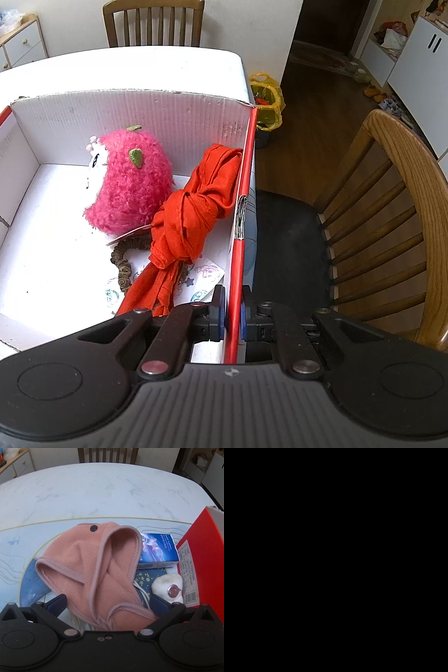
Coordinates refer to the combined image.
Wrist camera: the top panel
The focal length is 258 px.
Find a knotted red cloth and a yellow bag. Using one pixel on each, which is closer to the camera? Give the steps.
Knotted red cloth: pixel (196, 214), depth ≈ 19.0 cm
Yellow bag: pixel (268, 100), depth ≈ 116.0 cm
Depths: 19.0 < 116.0
Answer: knotted red cloth
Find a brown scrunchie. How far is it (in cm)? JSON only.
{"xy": [123, 265], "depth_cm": 21.4}
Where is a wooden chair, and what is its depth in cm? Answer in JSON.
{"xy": [422, 220], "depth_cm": 32.5}
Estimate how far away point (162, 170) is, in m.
0.197
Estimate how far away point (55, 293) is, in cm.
19.9
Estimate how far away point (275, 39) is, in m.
0.873
